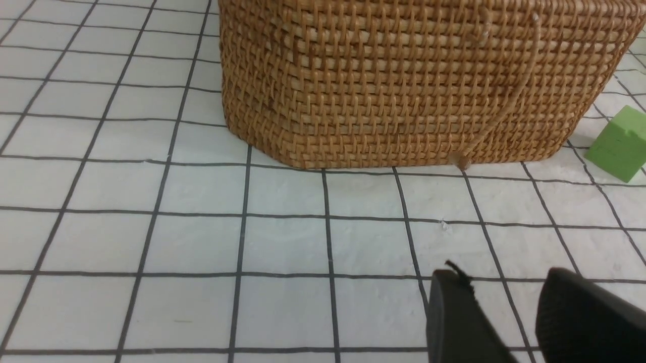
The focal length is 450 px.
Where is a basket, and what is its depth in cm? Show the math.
Location: (413, 81)
Edges: (221, 85), (605, 85)
Apparent span = 605 - 221 = 384 px
True span ≈ 23.5 cm
Distance from the camera = focal length × true span / apparent span = 450 × 23.5 / 384 = 27.5 cm
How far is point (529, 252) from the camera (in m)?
0.263
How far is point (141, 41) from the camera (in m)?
0.364
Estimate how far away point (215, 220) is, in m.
0.250
